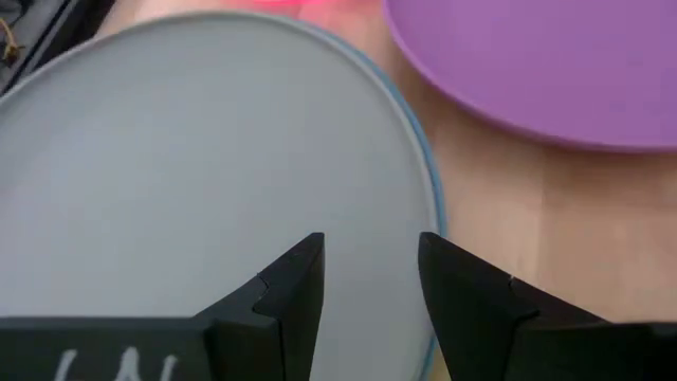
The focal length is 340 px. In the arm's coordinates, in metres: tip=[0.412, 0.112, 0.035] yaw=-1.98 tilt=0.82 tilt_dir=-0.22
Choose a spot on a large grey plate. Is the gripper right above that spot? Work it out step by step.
Large grey plate: pixel (209, 138)
Going straight down, the gripper lands at: (380, 271)
Offset right in the picture ≈ -0.080 m
Offset up in the picture ≈ 0.069 m
Picture right, in the arm's axes = (cos(yaw), sin(yaw)) = (cos(-1.98), sin(-1.98)) = (-0.398, -0.917)
Picture up, in the arm's axes = (-sin(yaw), cos(yaw)) = (0.917, -0.398)
Move = offset right * picture right + offset up * picture up = -0.080 * (-0.398, -0.917) + 0.069 * (0.917, -0.398) = (0.095, 0.046) m
New position = tip + move = (0.412, 0.112) + (0.095, 0.046) = (0.507, 0.158) m
Distance to move = sqrt(0.095^2 + 0.046^2) = 0.106 m
Lined up (within 0.02 m)? 0.106 >= 0.02, so no
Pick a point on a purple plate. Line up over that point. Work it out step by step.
Purple plate: pixel (561, 67)
Going straight down, the gripper lands at: (380, 271)
Offset right in the picture ≈ 0.090 m
Offset up in the picture ≈ 0.094 m
Picture right, in the arm's axes = (cos(yaw), sin(yaw)) = (cos(-1.98), sin(-1.98)) = (-0.398, -0.917)
Picture up, in the arm's axes = (-sin(yaw), cos(yaw)) = (0.917, -0.398)
Move = offset right * picture right + offset up * picture up = 0.090 * (-0.398, -0.917) + 0.094 * (0.917, -0.398) = (0.050, -0.120) m
New position = tip + move = (0.412, 0.112) + (0.050, -0.120) = (0.462, -0.008) m
Distance to move = sqrt(0.050^2 + (-0.120)^2) = 0.130 m
Already lined up (within 0.02 m)? 0.130 >= 0.02, so no
